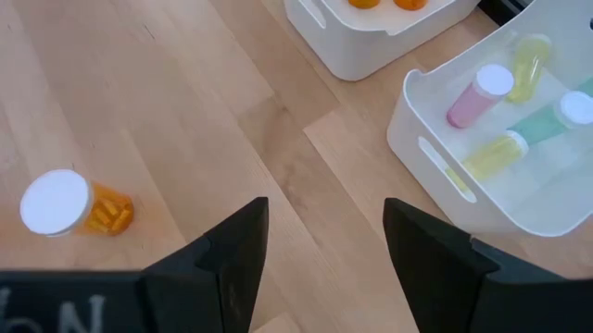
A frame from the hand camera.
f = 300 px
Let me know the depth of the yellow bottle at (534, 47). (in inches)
11.2 inches

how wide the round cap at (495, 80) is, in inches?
1.1 inches

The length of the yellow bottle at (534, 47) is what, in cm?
6.4 centimeters

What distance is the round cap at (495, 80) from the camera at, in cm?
23.1 centimeters

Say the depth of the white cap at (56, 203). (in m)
0.203 meters

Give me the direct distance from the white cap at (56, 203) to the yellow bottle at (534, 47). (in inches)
16.6 inches

